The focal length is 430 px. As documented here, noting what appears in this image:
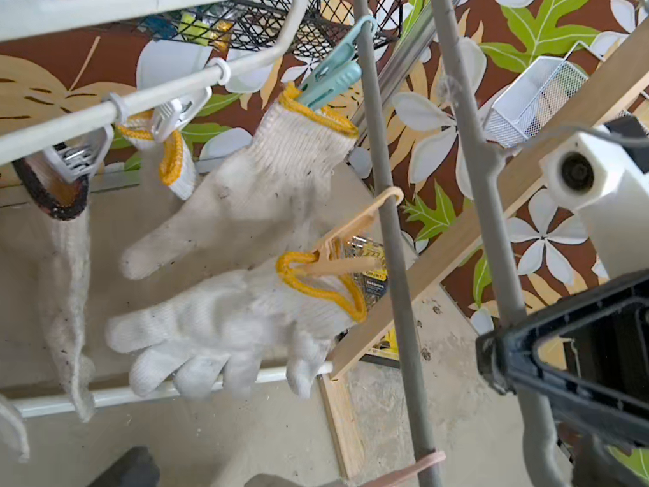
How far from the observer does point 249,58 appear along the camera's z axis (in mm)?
300

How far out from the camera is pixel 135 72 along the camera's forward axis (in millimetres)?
475

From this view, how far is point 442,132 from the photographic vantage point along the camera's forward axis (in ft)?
2.496

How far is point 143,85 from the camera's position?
19.47 inches

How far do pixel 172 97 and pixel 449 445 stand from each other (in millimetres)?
520

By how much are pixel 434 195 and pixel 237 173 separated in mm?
566

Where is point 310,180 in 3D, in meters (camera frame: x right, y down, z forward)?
(-0.008, -0.044, 0.316)

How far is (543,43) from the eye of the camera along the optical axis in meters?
0.612

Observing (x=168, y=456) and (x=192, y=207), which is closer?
(x=192, y=207)

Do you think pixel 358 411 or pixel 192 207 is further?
pixel 358 411

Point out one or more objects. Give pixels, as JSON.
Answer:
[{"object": "grey hanger", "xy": [393, 222]}, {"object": "white hanger", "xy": [41, 7]}]

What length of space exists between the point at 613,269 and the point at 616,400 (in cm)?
7.5

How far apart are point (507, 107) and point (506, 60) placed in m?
0.112

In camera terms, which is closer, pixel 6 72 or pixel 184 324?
pixel 184 324

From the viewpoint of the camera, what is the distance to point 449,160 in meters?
0.765

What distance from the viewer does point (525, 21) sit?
624 mm

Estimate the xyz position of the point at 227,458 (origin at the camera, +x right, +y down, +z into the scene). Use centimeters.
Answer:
(-9.0, 19.1, 42.7)

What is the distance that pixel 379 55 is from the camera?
2.443 ft
